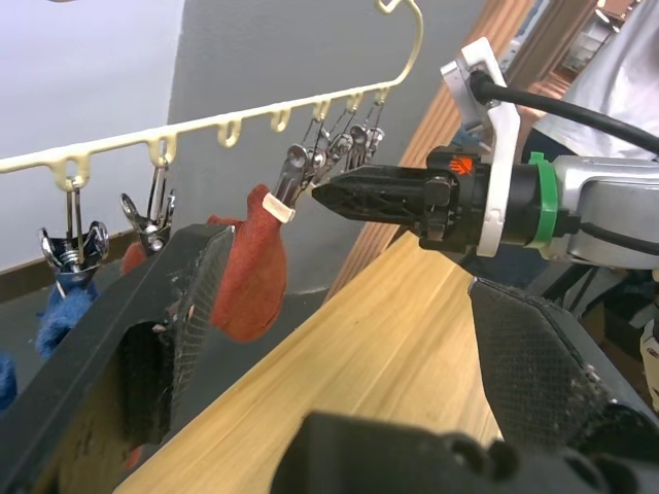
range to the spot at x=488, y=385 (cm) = 9.3
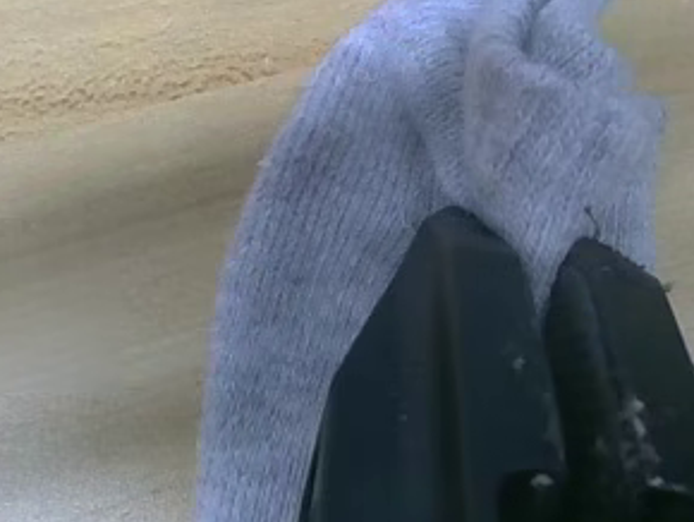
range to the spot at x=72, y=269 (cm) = 11.9
